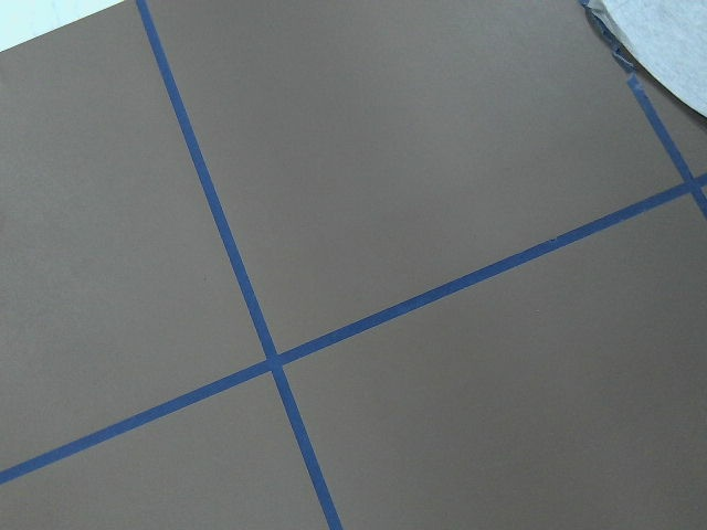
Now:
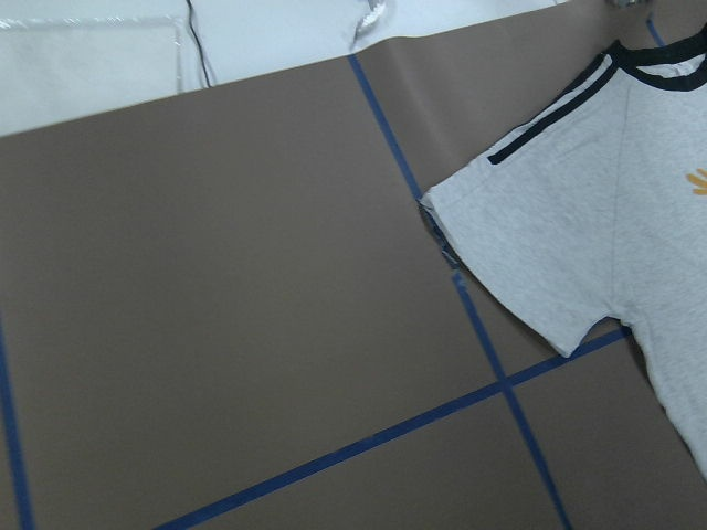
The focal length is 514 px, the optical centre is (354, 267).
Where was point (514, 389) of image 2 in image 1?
[702, 189]
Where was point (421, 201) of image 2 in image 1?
[588, 4]
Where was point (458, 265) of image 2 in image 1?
[635, 68]
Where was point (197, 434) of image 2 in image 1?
[387, 244]
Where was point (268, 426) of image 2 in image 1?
[453, 235]
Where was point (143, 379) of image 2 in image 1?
[331, 199]
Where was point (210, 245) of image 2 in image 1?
[375, 72]
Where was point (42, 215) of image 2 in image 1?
[218, 60]
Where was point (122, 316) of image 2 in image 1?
[304, 145]
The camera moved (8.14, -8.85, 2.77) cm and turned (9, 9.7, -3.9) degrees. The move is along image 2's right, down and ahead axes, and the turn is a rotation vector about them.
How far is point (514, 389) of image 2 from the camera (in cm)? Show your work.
In image 1: (702, 189)
Lens distortion: small
With the camera's turn undone = (702, 189) rotated by (-9, -9.7, 3.9) degrees = (586, 292)
Disparity in y = 292 - 389 = -97 px
Pixels from centre = 292 - 267 = 25 px
Depth = (focal length * move down - pixels from centre * move ahead) / disparity = (514 * (-8.85) - 25 * 2.77) / (-97) = (-4548.9 - 69.25) / (-97) = -4618.15 / (-97) = 47.6 cm
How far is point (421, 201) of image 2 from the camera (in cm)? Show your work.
In image 1: (588, 4)
Lens distortion: small
With the camera's turn undone = (588, 4) rotated by (-9, -9.7, 3.9) degrees = (492, 122)
Disparity in y = 122 - 201 = -79 px
Pixels from centre = 122 - 267 = -145 px
Depth = (focal length * move down - pixels from centre * move ahead) / disparity = (514 * (-8.85) - (-145) * 2.77) / (-79) = (-4548.9 - (-401.65)) / (-79) = -4147.25 / (-79) = 52.5 cm
